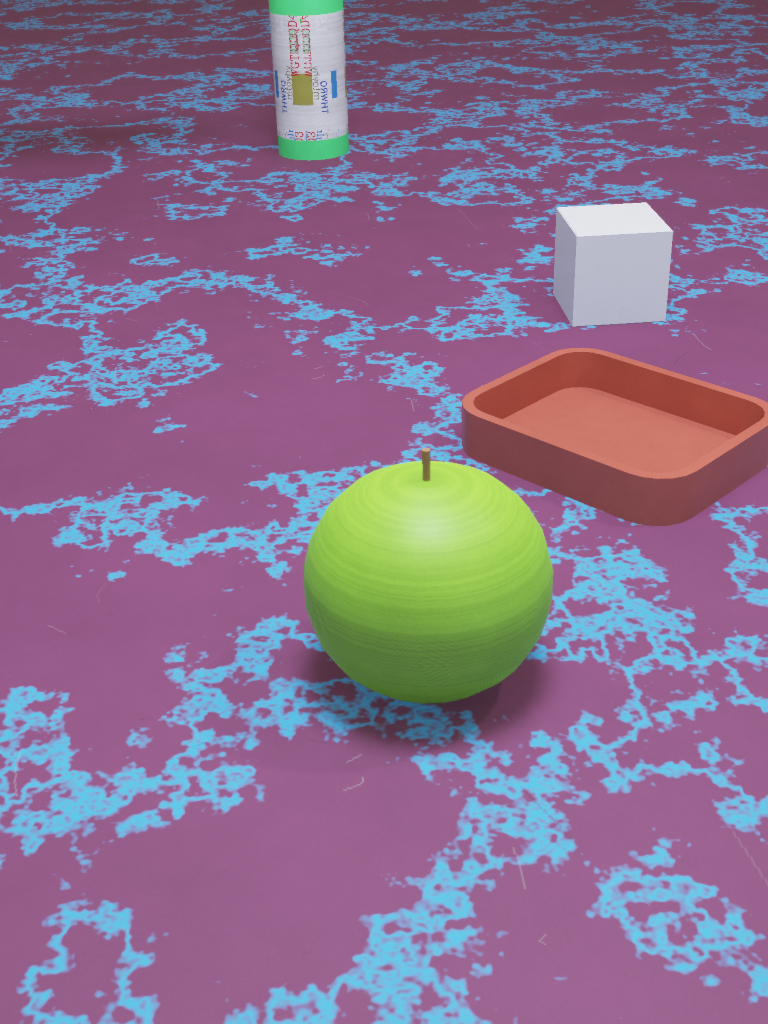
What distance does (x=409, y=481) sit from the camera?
39.5 centimetres

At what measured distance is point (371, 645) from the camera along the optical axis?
0.38m

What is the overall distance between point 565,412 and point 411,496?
22.3cm

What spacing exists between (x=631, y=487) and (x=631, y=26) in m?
1.12

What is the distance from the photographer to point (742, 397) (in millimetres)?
561

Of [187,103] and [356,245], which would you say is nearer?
[356,245]

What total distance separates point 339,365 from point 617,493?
19.6 centimetres

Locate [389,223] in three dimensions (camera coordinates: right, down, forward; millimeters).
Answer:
(4, -191, 860)

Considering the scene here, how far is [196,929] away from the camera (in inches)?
13.33

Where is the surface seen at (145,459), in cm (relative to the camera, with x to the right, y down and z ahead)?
(-10.5, -2.3, 57.2)

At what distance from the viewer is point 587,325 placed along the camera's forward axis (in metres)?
0.69

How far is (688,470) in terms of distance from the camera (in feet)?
1.66

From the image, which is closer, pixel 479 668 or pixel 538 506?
pixel 479 668

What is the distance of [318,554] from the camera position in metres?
0.40

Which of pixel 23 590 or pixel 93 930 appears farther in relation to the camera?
pixel 23 590

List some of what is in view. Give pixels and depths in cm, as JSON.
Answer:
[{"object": "block", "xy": [612, 264], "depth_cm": 67.7}]

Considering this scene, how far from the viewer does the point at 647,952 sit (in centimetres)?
32.8

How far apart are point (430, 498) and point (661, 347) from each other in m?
0.32
